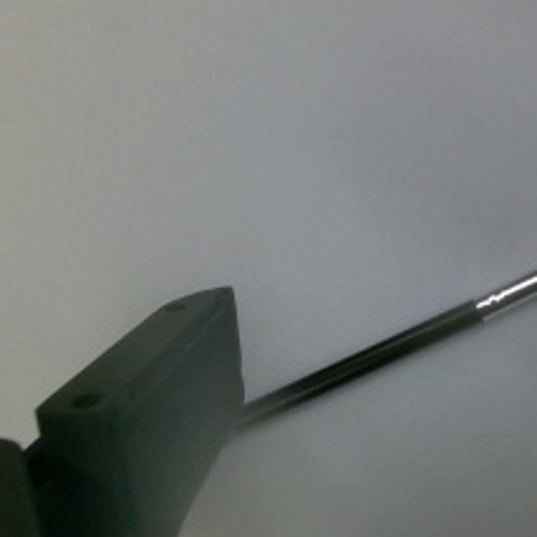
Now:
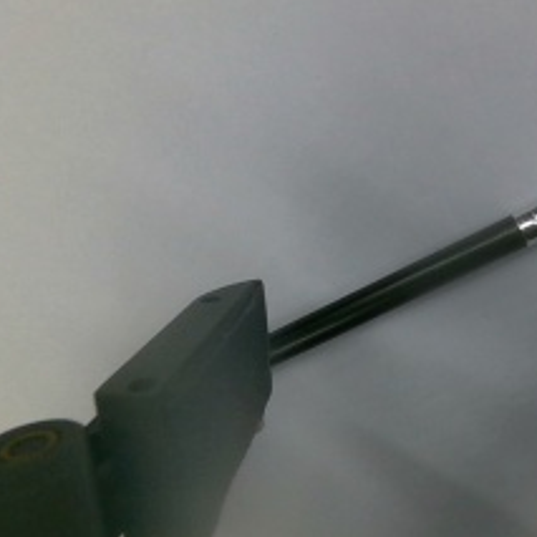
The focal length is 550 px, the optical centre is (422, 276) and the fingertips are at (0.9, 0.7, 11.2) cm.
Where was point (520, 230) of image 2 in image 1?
[476, 309]
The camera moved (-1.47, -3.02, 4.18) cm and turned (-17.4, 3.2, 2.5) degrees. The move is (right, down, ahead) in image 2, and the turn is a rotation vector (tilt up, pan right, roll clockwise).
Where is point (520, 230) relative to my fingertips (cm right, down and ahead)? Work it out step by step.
Match in image 1: (476, 309)
Lens distortion: small
With the camera's turn undone = (476, 309) rotated by (17.4, -3.2, -2.5) degrees = (444, 138)
Shift in y = 138 − 230 = -92 px
Pixels from centre = 138 − 276 = -138 px
Depth = (focal length × move down − pixels from centre × move ahead) / shift = (550 × (-3.02) − (-138) × 4.18) / (-92) = (-1661 − (-576.84)) / (-92) = -1084.16 / (-92) = 11.8 cm
Right of the camera = (x − centre x) × depth / focal length = (520 − 422) × 11.8 / 550 = 2.1 cm
Down from the camera = (y − centre y) × depth / focal length = (230 − 276) × 11.8 / 550 = -1.0 cm
From the fingertips = (right, down, depth) − fingertips = (2.1, -1.0, 11.8) − (0.9, 0.7, 11.2) = (1.2, -1.7, 0.6) cm
Would closing now pinch that exact spot? maybe
